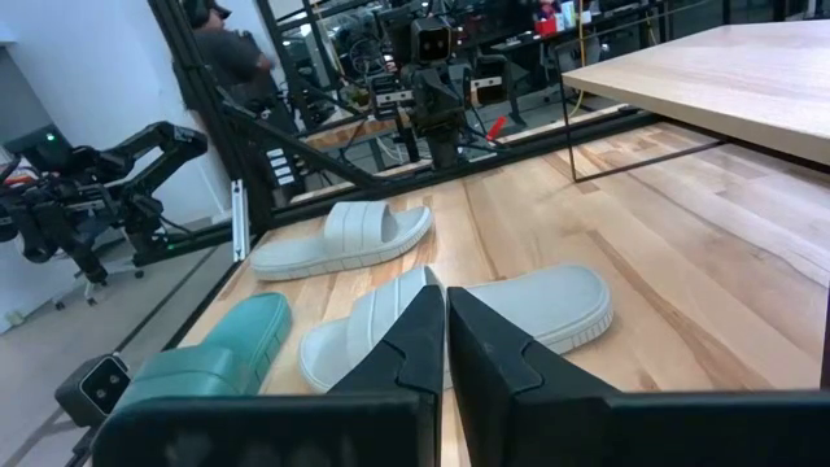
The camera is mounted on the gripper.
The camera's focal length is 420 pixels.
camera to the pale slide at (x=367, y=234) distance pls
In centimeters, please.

The camera is 52.6cm from the pale slide at (x=367, y=234).

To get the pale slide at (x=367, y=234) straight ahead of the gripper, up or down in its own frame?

For pointing at the pale slide at (x=367, y=234), the required vertical shift in the end effector's frame is down.

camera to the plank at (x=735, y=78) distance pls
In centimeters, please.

The camera is 29.5cm from the plank at (x=735, y=78).

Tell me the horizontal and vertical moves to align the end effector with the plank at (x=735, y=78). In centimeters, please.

You'd go 21.6cm to the right and 5.2cm up.

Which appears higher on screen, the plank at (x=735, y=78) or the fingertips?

In the picture, the plank at (x=735, y=78) appears higher than the fingertips.

